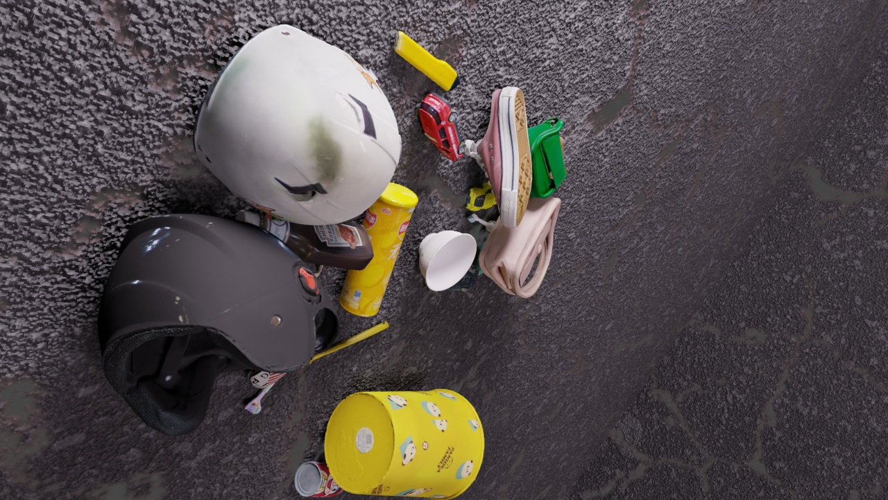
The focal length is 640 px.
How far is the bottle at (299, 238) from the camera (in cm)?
88.0
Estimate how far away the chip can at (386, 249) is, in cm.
100.5
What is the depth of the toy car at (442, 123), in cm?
97.1
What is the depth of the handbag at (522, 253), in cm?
128.3
